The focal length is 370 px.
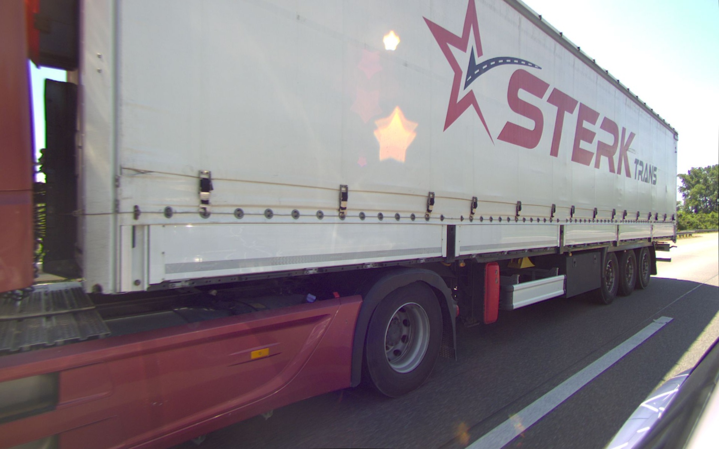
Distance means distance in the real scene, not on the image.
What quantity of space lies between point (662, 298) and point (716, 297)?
43.9 inches

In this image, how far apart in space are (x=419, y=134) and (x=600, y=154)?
4.62m

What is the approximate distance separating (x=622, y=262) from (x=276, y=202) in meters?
7.56

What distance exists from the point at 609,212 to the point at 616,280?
4.94ft

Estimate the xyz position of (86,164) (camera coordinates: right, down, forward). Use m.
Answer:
(-1.25, -0.25, 1.73)

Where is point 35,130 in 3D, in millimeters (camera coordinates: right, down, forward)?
(-1395, -376, 1624)

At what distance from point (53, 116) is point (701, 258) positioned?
853 inches

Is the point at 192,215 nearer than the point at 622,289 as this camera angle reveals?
Yes

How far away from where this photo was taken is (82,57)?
1.72m

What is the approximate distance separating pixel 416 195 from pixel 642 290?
7.77 meters

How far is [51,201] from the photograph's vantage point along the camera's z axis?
1.71 metres

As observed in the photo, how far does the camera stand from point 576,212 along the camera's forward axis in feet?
18.2

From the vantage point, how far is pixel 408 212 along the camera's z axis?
10.6ft

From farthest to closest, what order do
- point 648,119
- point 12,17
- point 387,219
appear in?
point 648,119, point 387,219, point 12,17

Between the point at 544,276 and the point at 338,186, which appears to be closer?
the point at 338,186

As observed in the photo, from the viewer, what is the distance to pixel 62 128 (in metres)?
1.68

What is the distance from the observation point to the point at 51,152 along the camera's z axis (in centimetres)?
165

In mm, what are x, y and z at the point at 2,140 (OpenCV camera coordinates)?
(-1468, -321, 1550)

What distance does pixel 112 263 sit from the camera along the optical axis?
1.81 meters

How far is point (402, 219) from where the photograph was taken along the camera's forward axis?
3.15 meters

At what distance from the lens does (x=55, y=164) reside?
5.47 feet

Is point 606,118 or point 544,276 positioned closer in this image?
point 544,276

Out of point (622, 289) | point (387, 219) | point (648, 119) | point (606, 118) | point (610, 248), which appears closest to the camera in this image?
point (387, 219)
